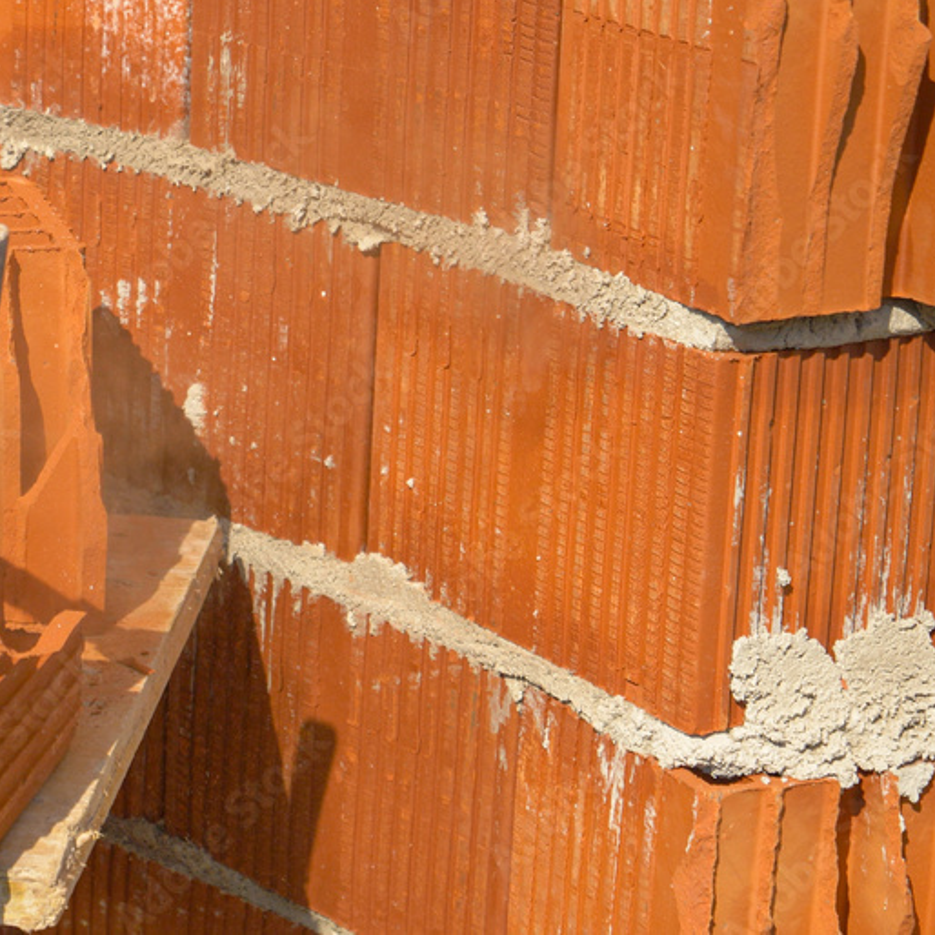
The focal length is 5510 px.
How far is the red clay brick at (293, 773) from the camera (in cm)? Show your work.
Edge pixels: (143, 746), (507, 904)
Physical span ~ 25.2 cm
Span in pixels = sqrt((507 - 143)**2 + (904 - 746)**2) = 397 px
Distance = focal length * physical span / span in pixels = 5510 * 25.2 / 397 = 349.8 cm
